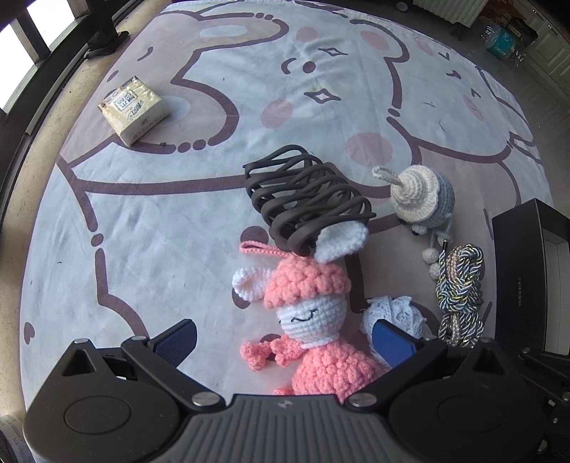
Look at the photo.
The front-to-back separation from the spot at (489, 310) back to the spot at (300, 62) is 34 millimeters.
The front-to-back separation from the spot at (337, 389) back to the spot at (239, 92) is 91 millimeters.
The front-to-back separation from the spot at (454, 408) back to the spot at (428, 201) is 125 millimeters.
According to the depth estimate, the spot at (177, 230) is 199 millimeters from the camera.
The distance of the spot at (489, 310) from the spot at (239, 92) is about 343 millimeters.
